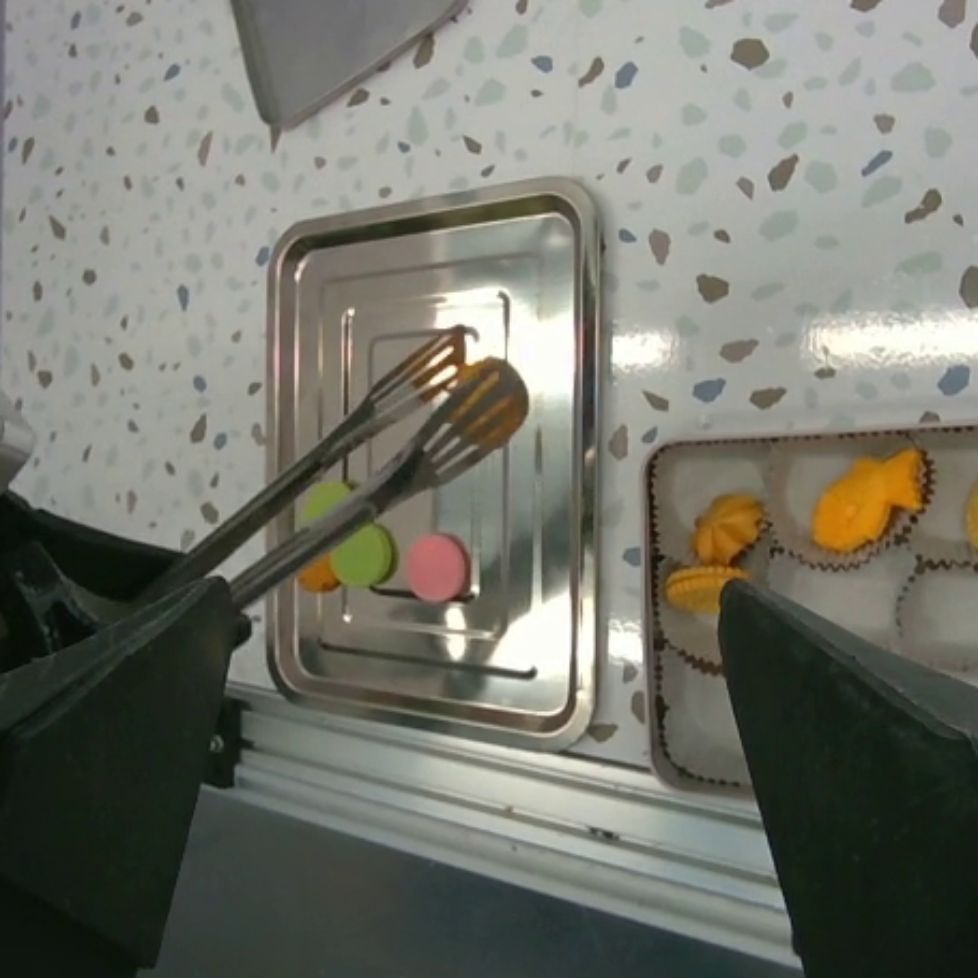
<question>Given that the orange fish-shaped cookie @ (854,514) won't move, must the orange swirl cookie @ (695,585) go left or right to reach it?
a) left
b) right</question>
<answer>b</answer>
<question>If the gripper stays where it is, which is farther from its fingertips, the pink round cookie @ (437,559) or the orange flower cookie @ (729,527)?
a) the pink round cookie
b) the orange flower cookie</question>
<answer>a</answer>
